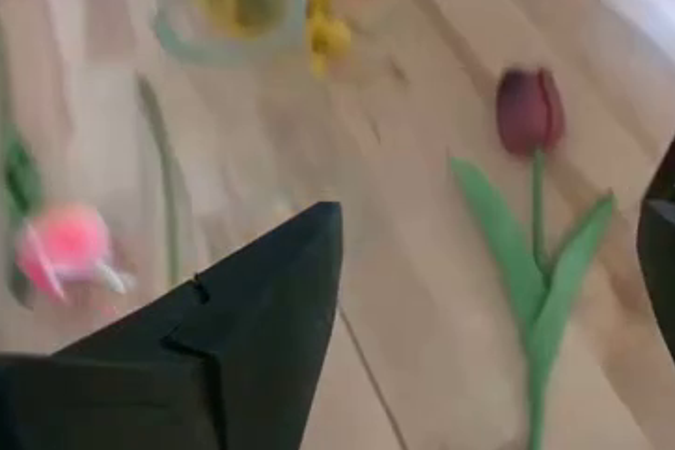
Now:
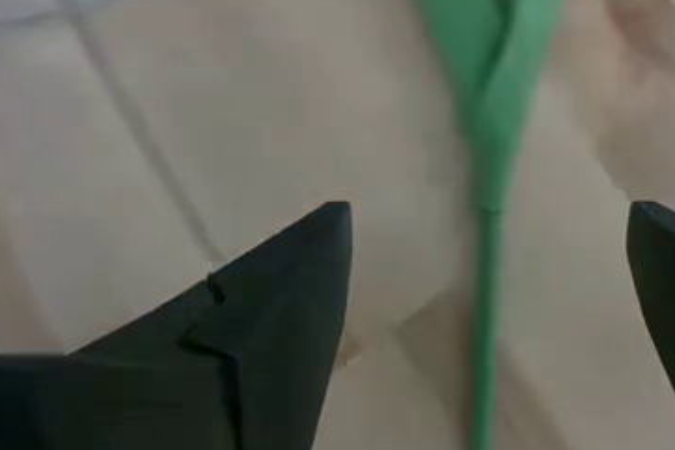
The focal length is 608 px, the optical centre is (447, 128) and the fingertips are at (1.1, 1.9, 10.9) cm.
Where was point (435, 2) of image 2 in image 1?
[510, 274]
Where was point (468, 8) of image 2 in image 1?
[528, 278]
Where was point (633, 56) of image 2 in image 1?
[624, 312]
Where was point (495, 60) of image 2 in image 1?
[541, 307]
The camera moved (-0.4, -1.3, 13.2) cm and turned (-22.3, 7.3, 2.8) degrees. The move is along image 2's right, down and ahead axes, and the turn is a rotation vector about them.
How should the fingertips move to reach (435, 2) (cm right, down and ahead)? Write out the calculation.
Match in image 1: (510, 274)
Lens distortion: small
With the camera's turn undone = (510, 274) rotated by (22.3, -7.3, -2.8) degrees = (432, 32)
Disparity in y = 32 - 2 = 30 px
Pixels from centre = 32 - 128 = -96 px
Depth = (focal length * move down - pixels from centre * move ahead) / disparity = (608 * (-1.3) - (-96) * 13.2) / 30 = (-790.4 - (-1267.2)) / 30 = 476.8 / 30 = 15.9 cm
Right of the camera = (x - centre x) * depth / focal length = (435 - 447) * 15.9 / 608 = -0.3 cm
Down from the camera = (y - centre y) * depth / focal length = (2 - 128) * 15.9 / 608 = -3.3 cm
From the fingertips = (right, down, depth) - fingertips = (-0.3, -3.3, 15.9) - (1.1, 1.9, 10.9) = (-1.4, -5.2, 5.0) cm
Between the fingers? no
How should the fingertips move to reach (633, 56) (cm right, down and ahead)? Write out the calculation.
Match in image 1: (624, 312)
Lens distortion: small
With the camera's turn undone = (624, 312) rotated by (22.3, -7.3, -2.8) degrees = (540, 62)
Disparity in x = 540 - 633 = -93 px
Pixels from centre = 540 - 447 = 93 px
Depth = (focal length * move right - pixels from centre * move ahead) / disparity = (608 * (-0.4) - 93 * 13.2) / (-93) = (-243.2 - 1227.6) / (-93) = -1470.8 / (-93) = 15.8 cm
Right of the camera = (x - centre x) * depth / focal length = (633 - 447) * 15.8 / 608 = 4.8 cm
Down from the camera = (y - centre y) * depth / focal length = (56 - 128) * 15.8 / 608 = -1.9 cm
From the fingertips = (right, down, depth) - fingertips = (4.8, -1.9, 15.8) - (1.1, 1.9, 10.9) = (3.7, -3.8, 4.9) cm
Between the fingers? no
